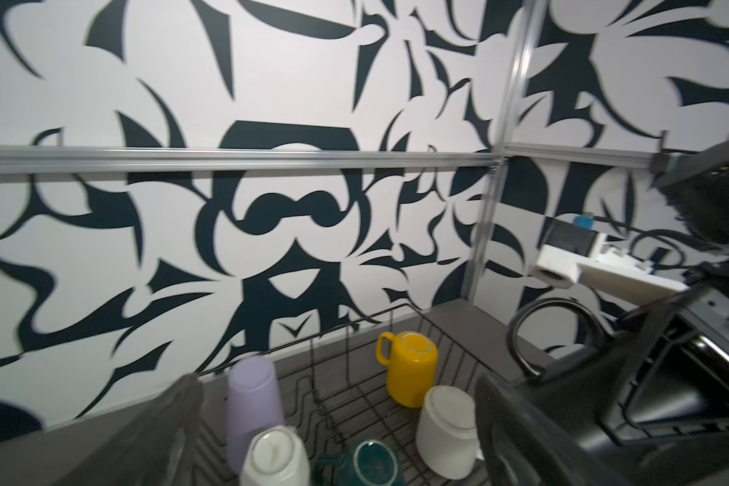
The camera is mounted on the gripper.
(1) My fingers need to get to the glossy teal ceramic mug at pixel <368, 471>. Left or right, up or down, forward or back, by how much each (centimetres)? Roughly is fine. Reply in plain English.
Solution: 4 cm to the right, 25 cm down and 9 cm forward, relative to the hand.
(2) Compute the lateral displacement of the yellow mug at pixel <413, 355> from the center of the fingertips. Answer in centimetres. Roughly is fine. Reply in plain English.
Solution: Roughly 14 cm to the right for the yellow mug at pixel <413, 355>.
(3) Q: fingertip offset to the white mug at pixel <447, 442> in gripper frame (centimetres)? Roughly is fine. Reply in plain English.
Solution: To get to the white mug at pixel <447, 442>: 16 cm to the right, 32 cm down and 16 cm forward.
(4) What forward advance puts the fingertips level with the yellow mug at pixel <413, 355> (centimetres)? Roughly is fine. Reply in plain English.
Solution: Still 28 cm.
